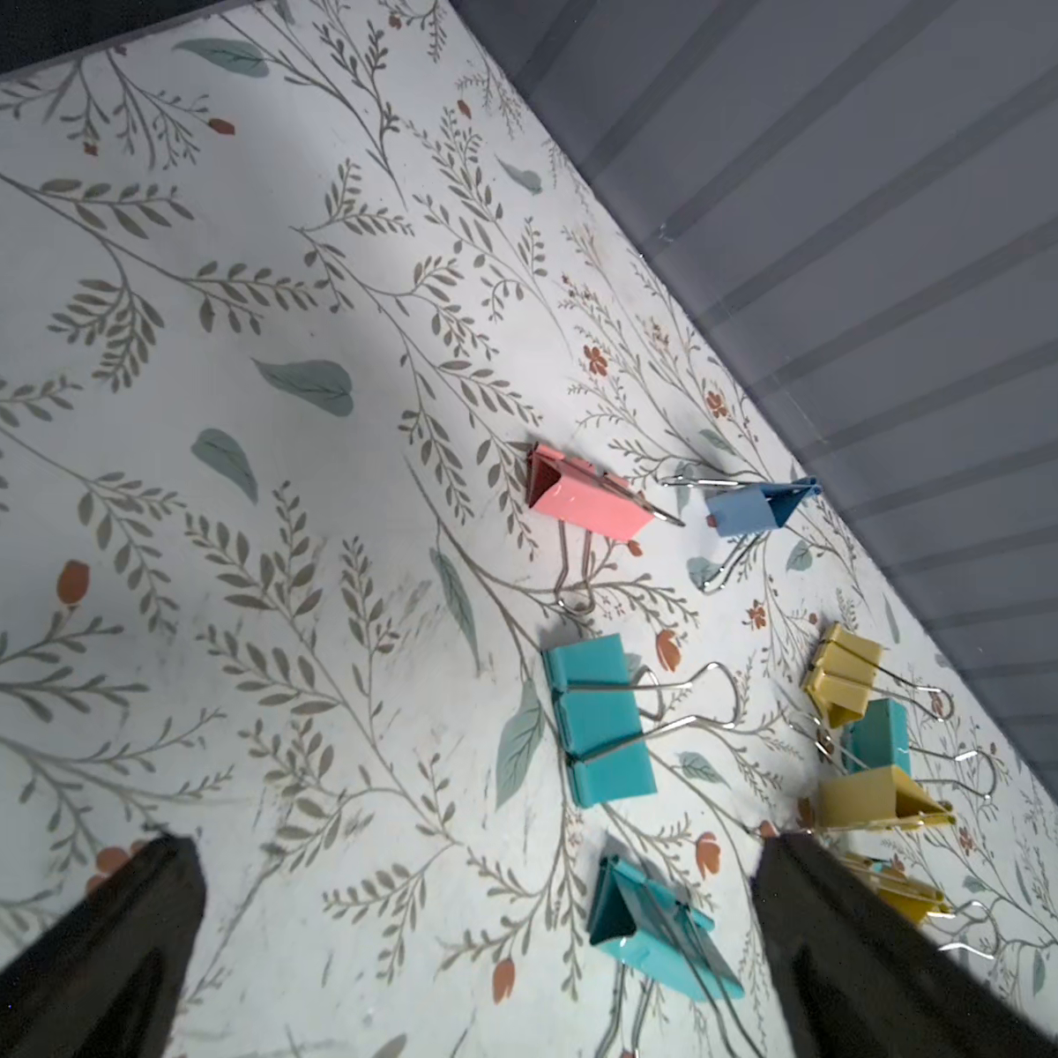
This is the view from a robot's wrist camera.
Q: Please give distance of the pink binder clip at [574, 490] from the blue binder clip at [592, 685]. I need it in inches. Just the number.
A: 2.6
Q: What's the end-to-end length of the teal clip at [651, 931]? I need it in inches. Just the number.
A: 2.2
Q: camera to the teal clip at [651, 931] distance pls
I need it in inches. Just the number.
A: 7.2
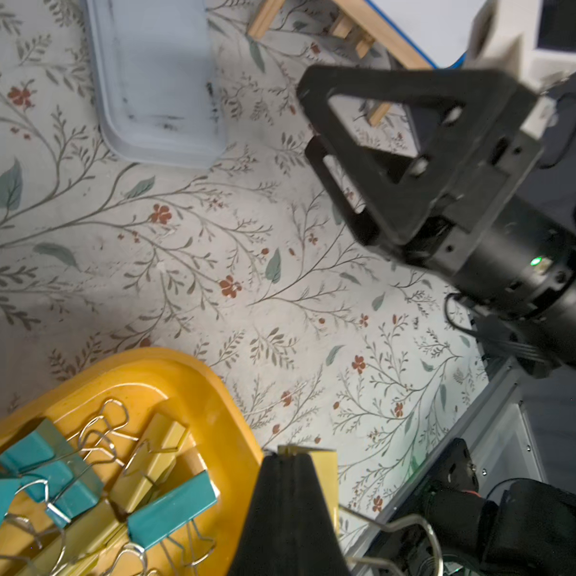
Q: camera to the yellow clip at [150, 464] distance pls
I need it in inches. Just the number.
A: 7.8
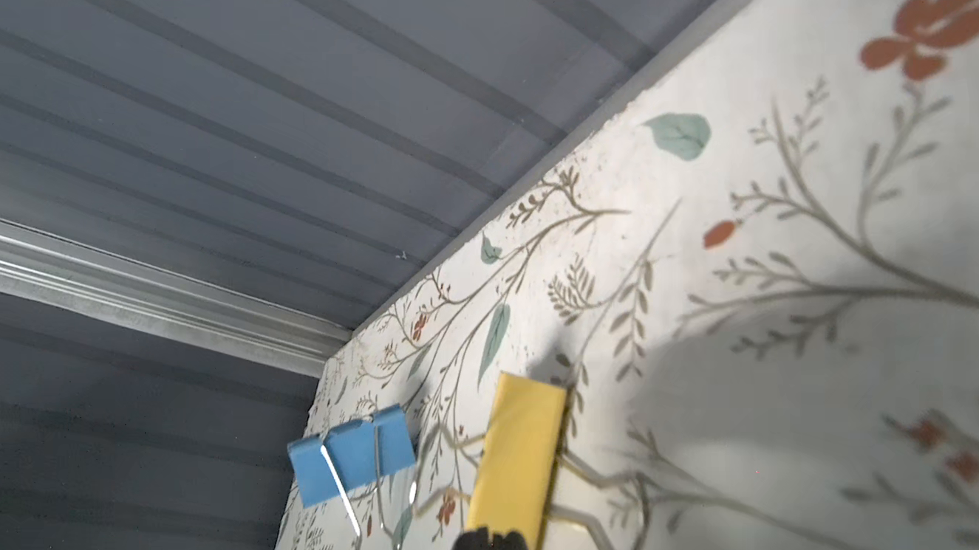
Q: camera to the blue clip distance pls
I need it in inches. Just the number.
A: 8.6
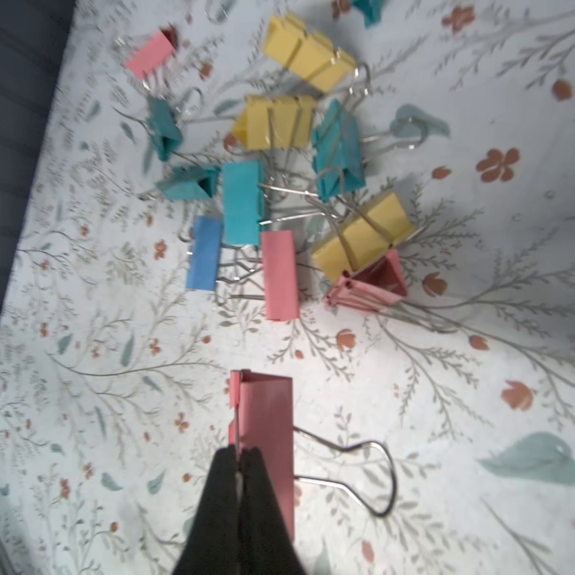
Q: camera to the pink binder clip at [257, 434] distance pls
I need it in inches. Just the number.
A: 3.9
